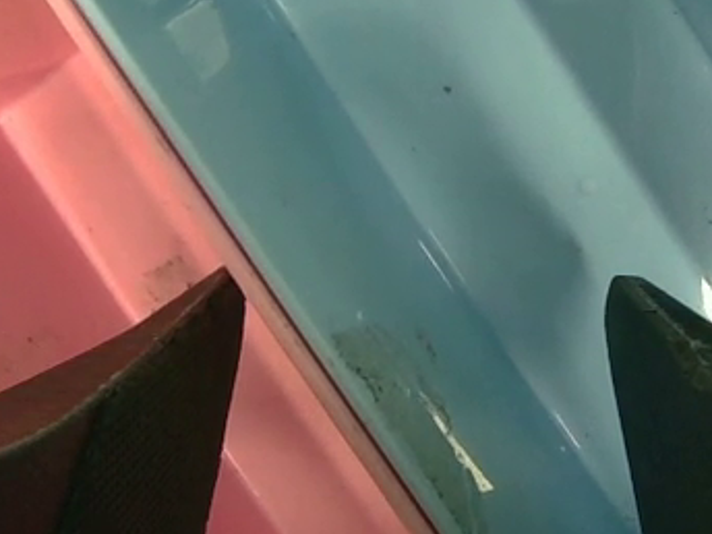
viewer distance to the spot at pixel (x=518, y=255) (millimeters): 168
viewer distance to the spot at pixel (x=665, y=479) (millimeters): 113
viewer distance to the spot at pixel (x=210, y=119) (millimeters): 116
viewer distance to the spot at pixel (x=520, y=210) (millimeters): 165
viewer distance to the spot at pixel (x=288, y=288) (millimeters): 108
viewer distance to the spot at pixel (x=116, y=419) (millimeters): 94
